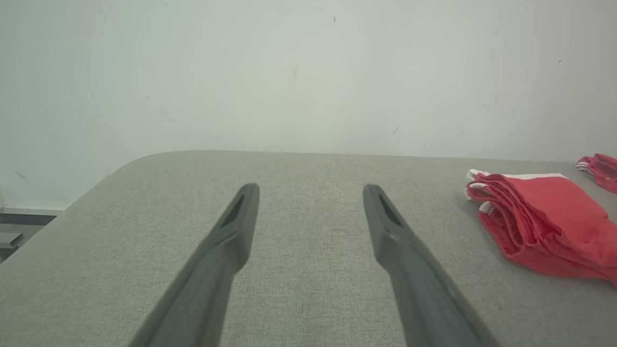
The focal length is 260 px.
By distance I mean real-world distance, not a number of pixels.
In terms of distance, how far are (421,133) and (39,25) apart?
945 millimetres

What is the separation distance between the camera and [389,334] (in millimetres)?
202

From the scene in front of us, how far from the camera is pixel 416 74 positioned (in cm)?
63.4

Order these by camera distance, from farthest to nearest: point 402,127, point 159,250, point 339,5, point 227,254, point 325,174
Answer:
point 402,127 > point 339,5 > point 325,174 > point 159,250 > point 227,254

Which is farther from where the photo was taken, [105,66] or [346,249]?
[105,66]

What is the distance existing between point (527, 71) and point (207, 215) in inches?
31.47

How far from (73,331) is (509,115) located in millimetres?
914

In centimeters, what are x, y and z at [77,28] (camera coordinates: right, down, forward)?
(-51.7, -32.7, 55.7)

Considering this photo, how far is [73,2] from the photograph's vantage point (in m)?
0.54

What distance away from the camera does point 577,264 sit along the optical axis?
0.780 feet

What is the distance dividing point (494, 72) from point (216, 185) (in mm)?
694

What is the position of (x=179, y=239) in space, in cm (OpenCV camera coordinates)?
(-14.2, 7.2, 27.9)

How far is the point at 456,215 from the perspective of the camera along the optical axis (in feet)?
1.09

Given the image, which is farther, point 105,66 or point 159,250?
point 105,66

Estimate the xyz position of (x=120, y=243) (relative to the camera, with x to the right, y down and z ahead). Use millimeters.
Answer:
(-206, 77, 273)

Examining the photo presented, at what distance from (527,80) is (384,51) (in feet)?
1.24

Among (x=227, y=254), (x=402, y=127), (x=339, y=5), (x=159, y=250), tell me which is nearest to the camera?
(x=227, y=254)

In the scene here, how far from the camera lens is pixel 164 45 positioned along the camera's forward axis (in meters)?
0.58

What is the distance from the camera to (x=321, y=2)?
0.56 m

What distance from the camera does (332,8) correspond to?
0.57 meters

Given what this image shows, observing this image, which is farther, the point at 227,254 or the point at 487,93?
the point at 487,93

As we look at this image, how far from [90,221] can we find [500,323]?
45.0 centimetres

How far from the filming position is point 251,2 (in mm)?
559
